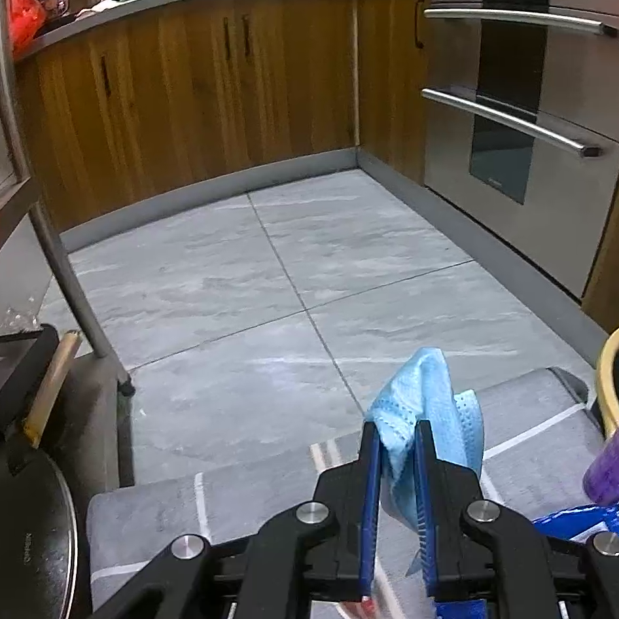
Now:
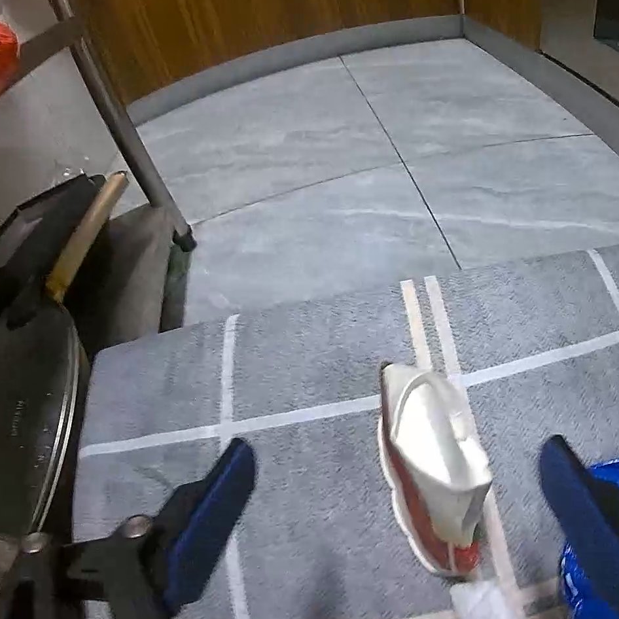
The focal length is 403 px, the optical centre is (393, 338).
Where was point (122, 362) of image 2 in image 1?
[115, 507]
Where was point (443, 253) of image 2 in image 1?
[345, 394]
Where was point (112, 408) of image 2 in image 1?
[115, 542]
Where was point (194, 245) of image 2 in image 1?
[133, 390]
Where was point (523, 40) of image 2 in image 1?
[410, 175]
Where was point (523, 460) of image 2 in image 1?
[402, 553]
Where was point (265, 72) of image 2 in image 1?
[182, 209]
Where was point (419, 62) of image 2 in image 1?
[318, 200]
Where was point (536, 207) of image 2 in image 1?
[421, 343]
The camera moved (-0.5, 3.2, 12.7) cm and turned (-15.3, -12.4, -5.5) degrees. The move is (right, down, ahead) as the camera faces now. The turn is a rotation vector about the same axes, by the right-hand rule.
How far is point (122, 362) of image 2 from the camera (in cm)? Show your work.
Match in image 1: (115, 507)
Lens distortion: too large to triangulate
Depth: about 23.9 cm
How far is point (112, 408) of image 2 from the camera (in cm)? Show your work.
Match in image 1: (115, 542)
Lens distortion: too large to triangulate
Depth: about 22.0 cm
